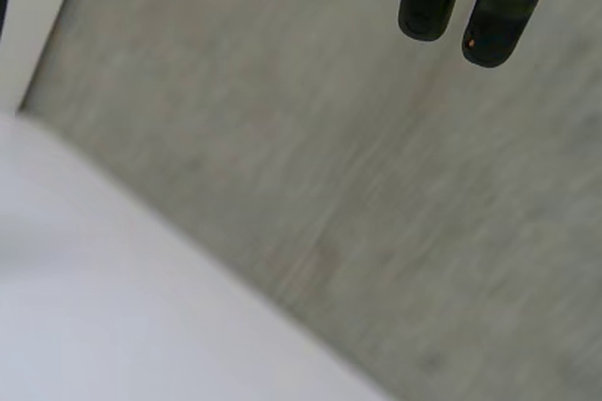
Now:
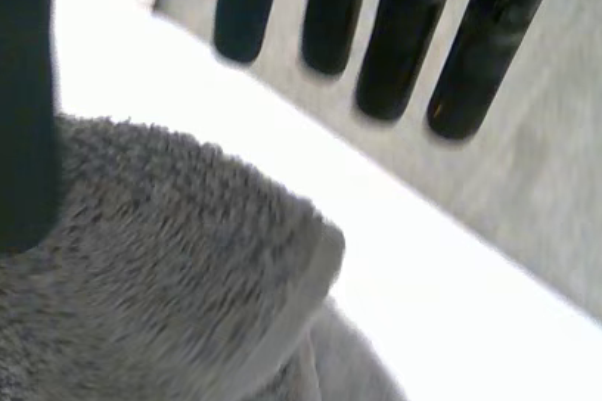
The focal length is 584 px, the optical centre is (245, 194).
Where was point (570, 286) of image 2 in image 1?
[357, 359]
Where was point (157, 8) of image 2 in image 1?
[23, 109]
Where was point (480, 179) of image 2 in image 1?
[293, 275]
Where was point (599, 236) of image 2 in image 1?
[375, 321]
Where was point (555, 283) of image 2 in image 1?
[347, 357]
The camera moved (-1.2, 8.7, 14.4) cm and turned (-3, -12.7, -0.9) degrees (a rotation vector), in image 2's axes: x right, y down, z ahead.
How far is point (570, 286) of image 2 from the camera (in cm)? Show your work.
Same point in image 1: (357, 359)
Lens distortion: small
Corrected for the turn = (357, 359) rotated by (3, 12.7, 0.9) degrees = (494, 340)
Parallax in x = 494 - 570 = -76 px
Pixels from centre = 494 - 245 = 249 px
Depth = (focal length · move right - pixels from centre · move ahead) / parallax = (584 · (-1.2) - 249 · 14.4) / (-76) = (-700.8 - 3585.6) / (-76) = -4286.4 / (-76) = 56.4 cm
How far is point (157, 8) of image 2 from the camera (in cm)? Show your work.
Same point in image 1: (23, 109)
Lens distortion: small
Corrected for the turn = (23, 109) rotated by (3, 12.7, 0.9) degrees = (162, 81)
Parallax in y = 81 - 8 = 73 px
Pixels from centre = 81 - 194 = -113 px
Depth = (focal length · move down - pixels from centre · move ahead) / parallax = (584 · 8.7 - (-113) · 14.4) / 73 = (5080.8 - (-1627.2)) / 73 = 6708 / 73 = 91.9 cm
